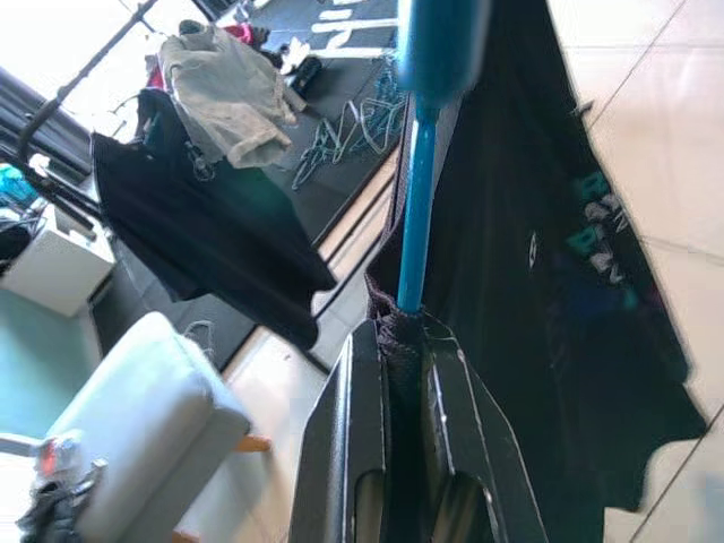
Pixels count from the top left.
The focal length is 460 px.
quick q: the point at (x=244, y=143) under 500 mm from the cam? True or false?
false
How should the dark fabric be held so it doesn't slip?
Grip it firmly by the edge
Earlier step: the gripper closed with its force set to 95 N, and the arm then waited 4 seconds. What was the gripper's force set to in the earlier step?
The gripper's force was set to 95 N.
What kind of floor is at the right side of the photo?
Light-coloured tiles
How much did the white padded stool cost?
I can't tell its price from the photo.
